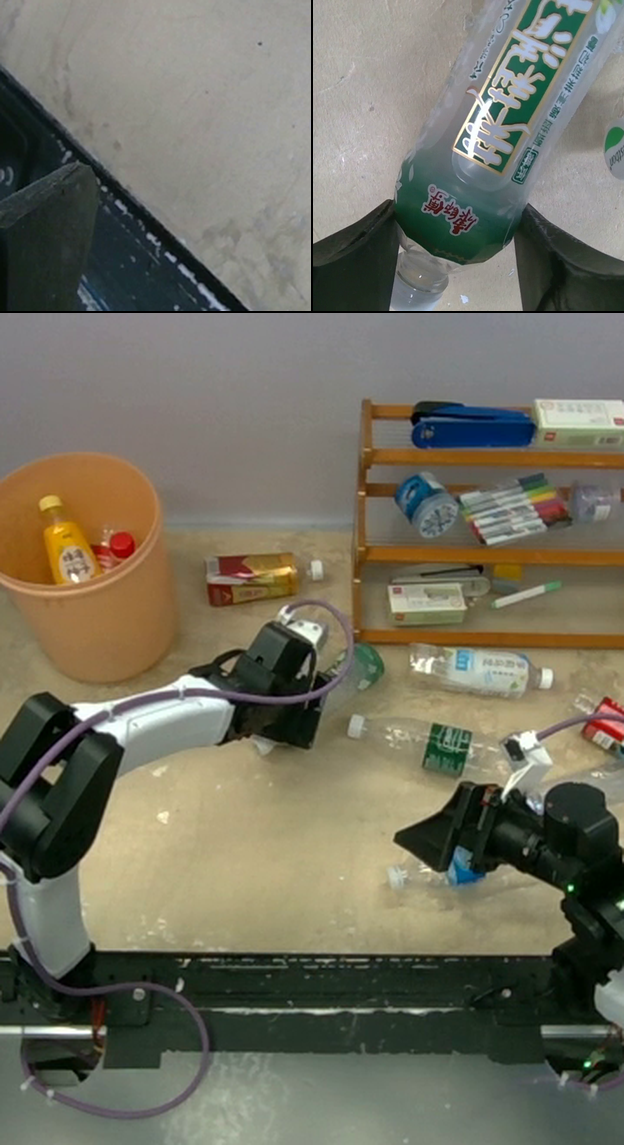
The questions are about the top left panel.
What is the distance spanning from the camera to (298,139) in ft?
0.948

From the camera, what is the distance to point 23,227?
0.118 m

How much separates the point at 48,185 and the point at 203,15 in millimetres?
233

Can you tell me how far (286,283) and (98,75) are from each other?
204mm

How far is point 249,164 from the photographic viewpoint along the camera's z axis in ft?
1.036

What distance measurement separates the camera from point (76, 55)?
46.1 centimetres

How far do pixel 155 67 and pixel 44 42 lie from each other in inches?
5.83

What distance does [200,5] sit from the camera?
351 millimetres

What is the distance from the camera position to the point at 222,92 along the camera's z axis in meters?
0.333

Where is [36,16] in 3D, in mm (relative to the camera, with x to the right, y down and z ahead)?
(-88, -107, 514)

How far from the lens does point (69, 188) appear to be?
14.0cm

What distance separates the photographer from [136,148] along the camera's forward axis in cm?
39.6

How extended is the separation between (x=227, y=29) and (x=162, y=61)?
0.188ft

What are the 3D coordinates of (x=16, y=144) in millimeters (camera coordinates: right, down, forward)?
(-97, -9, 499)

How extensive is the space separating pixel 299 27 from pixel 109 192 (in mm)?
177

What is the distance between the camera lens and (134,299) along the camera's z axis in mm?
385

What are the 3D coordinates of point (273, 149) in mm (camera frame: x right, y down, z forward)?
(56, -3, 301)
